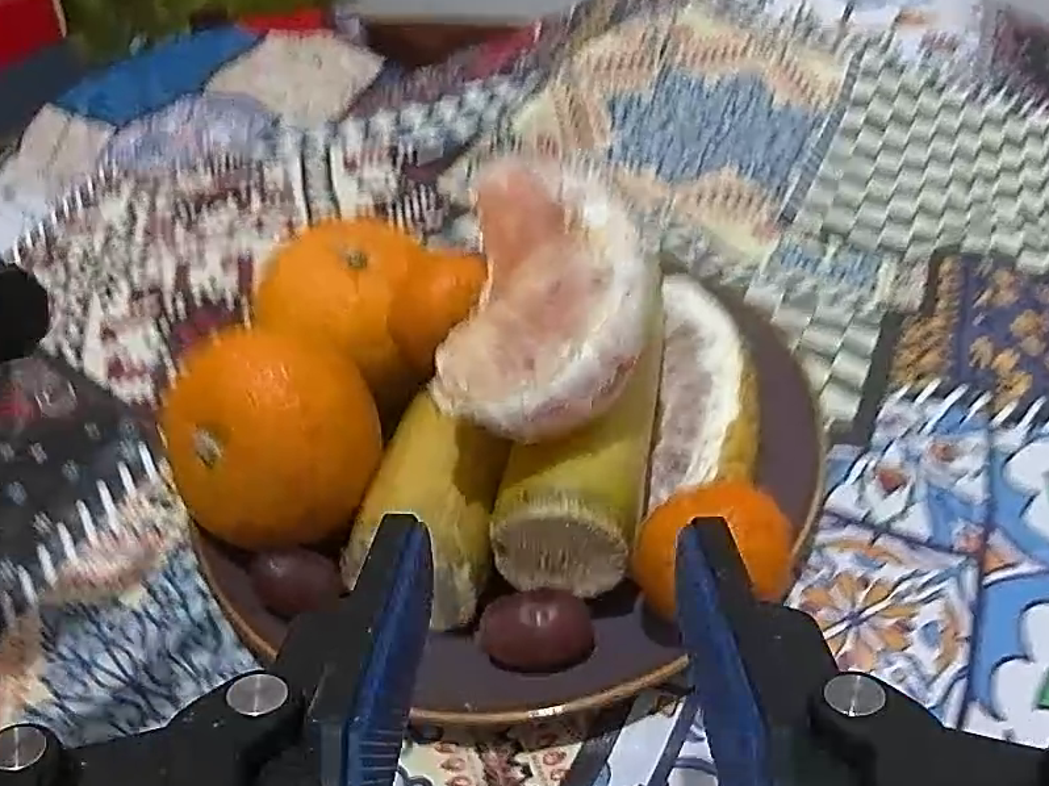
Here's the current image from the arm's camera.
Operator: If you put the brown oval fruit @ (530, 628) next to the peeled pink pomelo segment @ (552, 338) on a table, which would be longer?
Robot: The peeled pink pomelo segment.
Operator: What should the robot do to move the peeled pink pomelo segment @ (552, 338) to where the brown plate @ (464, 689) is? Give the distances along the camera's left/right, up/down and forward/back. Use inches.
Robot: Left: 0.8 in / down: 3.3 in / back: 0.3 in.
Operator: Moving the brown oval fruit @ (530, 628) toward the peeled pink pomelo segment @ (552, 338): up or down, as seen in the picture?
Robot: Up.
